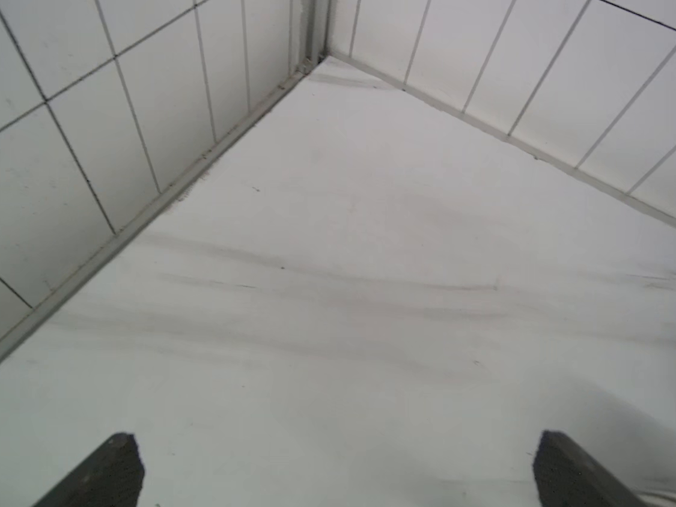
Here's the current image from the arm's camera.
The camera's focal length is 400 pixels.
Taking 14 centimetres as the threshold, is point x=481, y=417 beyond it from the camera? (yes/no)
yes
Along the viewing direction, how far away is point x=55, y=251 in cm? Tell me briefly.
31.4 centimetres from the camera.
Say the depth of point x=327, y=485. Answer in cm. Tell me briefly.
I'd say 24.8 centimetres.
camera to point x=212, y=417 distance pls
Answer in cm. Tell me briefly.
About 25.4 centimetres from the camera.
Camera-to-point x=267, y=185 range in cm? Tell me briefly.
About 34.7 centimetres.
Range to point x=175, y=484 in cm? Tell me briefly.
It's 23.5 centimetres away.
